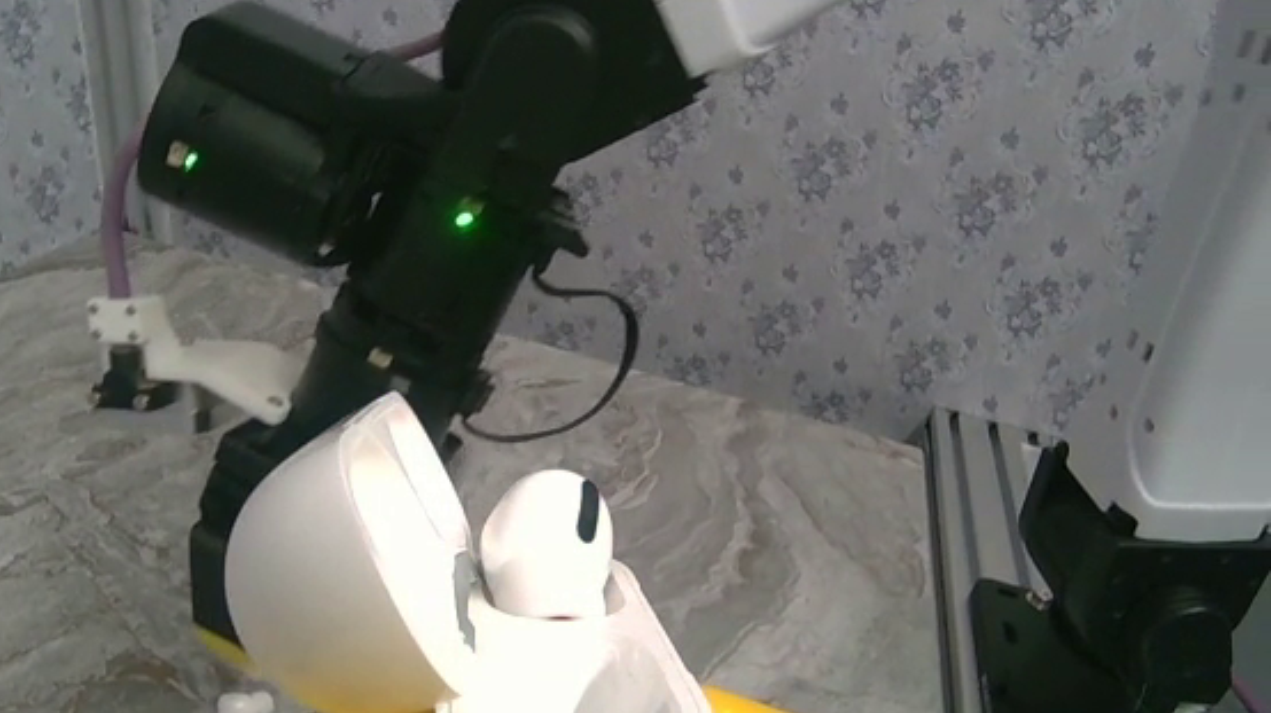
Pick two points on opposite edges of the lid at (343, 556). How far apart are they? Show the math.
True size ≈ 2.1 cm
Endpoints: (294, 457), (420, 709)
Apparent size = √((420 - 294)² + (709 - 457)²) = 282 px
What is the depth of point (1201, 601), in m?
0.337
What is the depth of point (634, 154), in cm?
69.3
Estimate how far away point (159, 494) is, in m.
0.504
